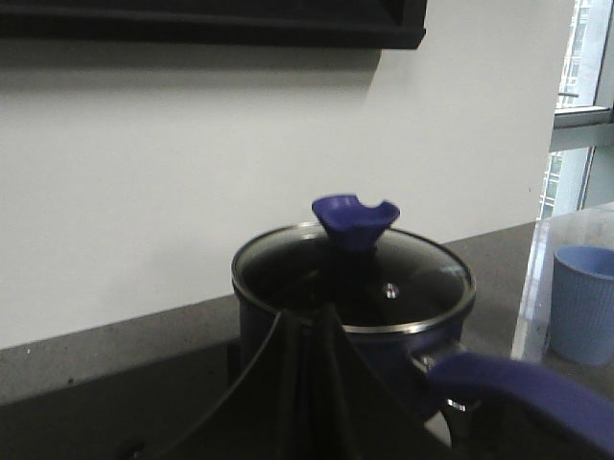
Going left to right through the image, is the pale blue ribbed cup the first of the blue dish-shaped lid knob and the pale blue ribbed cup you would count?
no
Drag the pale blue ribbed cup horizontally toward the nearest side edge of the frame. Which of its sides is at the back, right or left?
left
